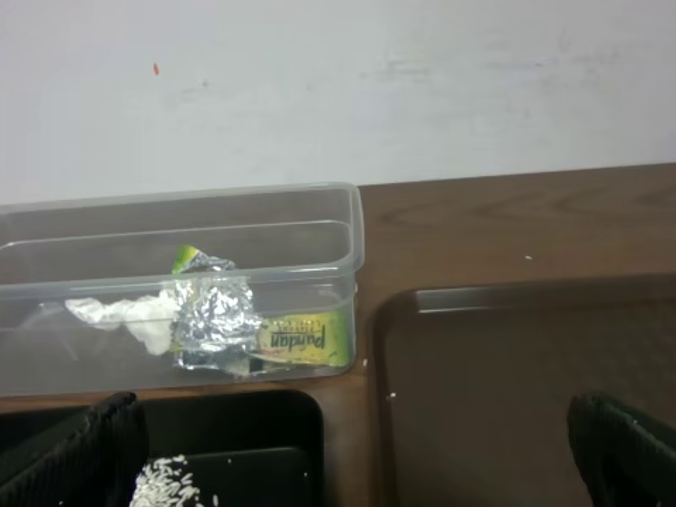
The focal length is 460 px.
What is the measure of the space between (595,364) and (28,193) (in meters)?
0.699

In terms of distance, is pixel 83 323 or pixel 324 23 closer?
pixel 83 323

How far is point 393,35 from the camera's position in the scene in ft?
1.768

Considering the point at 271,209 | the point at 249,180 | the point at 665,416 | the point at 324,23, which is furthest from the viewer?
the point at 249,180

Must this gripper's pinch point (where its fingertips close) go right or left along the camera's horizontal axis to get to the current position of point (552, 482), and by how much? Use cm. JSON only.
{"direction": "right", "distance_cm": 11.4}

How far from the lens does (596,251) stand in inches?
17.31

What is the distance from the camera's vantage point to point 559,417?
27.7 centimetres

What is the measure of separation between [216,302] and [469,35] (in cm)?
44.8

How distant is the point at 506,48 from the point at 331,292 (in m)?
0.428

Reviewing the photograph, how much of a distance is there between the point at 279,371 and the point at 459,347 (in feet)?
0.441

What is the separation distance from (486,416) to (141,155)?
0.530m

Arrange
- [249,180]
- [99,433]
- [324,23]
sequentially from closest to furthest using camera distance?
[99,433]
[324,23]
[249,180]

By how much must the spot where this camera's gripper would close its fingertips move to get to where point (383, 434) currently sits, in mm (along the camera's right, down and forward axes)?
(26, 77, 184)

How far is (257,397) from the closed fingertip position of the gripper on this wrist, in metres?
0.187

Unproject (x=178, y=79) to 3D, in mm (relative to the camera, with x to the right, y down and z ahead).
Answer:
(-193, -211, 562)

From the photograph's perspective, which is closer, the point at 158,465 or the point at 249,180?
the point at 158,465

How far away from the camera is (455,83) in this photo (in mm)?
565

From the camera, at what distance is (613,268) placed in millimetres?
412

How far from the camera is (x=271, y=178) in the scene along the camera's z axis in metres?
0.625

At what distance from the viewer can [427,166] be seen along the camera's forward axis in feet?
2.032

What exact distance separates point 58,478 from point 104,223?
368 millimetres

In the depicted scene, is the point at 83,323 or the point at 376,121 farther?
the point at 376,121

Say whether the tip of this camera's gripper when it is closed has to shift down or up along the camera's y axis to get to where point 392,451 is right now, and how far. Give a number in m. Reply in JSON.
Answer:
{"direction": "down", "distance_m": 0.083}

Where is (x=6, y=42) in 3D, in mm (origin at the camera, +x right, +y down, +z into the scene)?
(-384, -245, 542)

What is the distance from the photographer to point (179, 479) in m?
0.267

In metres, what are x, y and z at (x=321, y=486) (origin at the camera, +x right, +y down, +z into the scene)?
(-0.008, 0.115, 0.224)

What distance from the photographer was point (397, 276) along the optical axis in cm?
43.1
